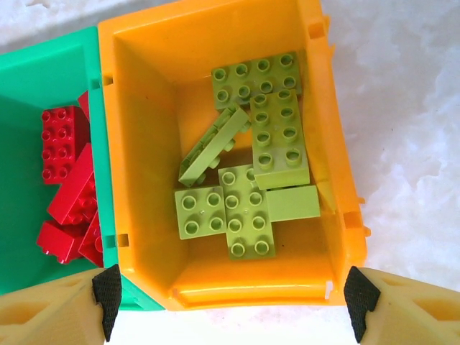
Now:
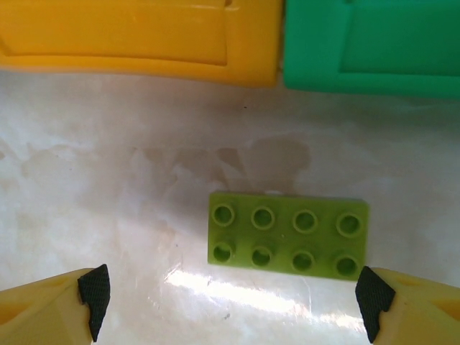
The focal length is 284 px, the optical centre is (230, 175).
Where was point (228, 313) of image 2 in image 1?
out of view
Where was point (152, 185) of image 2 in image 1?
out of view
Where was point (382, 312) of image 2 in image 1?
on the gripper
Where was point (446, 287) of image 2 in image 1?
on the gripper
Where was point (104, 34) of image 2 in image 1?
out of view
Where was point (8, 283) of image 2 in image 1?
out of view
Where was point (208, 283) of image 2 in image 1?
out of view
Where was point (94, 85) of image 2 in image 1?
out of view
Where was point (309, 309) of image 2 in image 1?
out of view
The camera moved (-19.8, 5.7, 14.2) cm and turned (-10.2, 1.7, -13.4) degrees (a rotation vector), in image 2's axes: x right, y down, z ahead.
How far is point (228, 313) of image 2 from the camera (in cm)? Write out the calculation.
In image 1: out of view, so can't triangulate
Estimated depth ~ 13.2 cm
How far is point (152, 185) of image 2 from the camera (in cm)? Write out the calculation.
In image 1: out of view, so can't triangulate
Estimated depth ~ 13.6 cm
